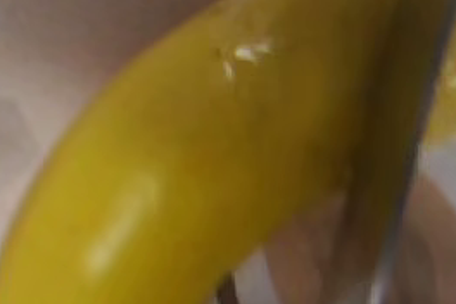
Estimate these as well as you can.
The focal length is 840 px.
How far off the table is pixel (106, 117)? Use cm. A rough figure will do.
It's 3 cm up.

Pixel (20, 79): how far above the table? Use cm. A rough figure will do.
Its height is 0 cm.

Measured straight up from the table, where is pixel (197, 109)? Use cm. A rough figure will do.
Its height is 3 cm.

